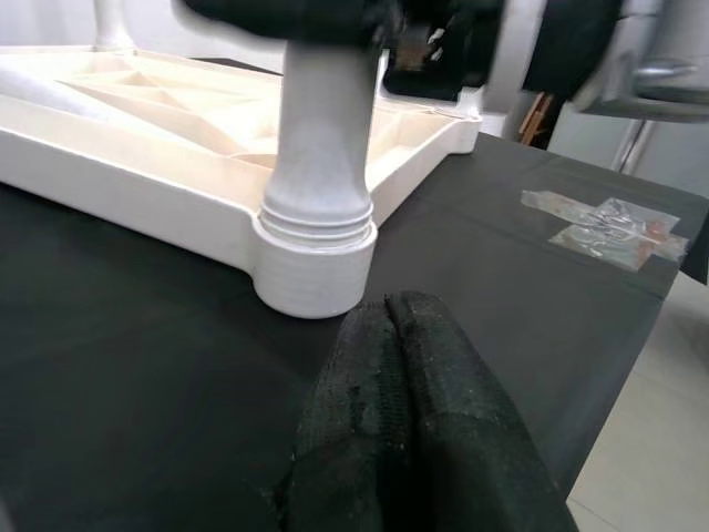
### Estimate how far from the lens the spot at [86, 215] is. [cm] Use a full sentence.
The camera is separated from the spot at [86, 215] by 28.5 centimetres.

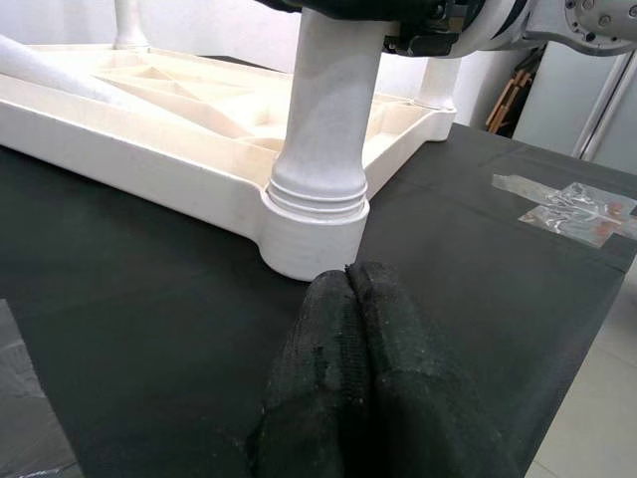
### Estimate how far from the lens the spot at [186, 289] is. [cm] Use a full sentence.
The camera is separated from the spot at [186, 289] by 19.8 centimetres.

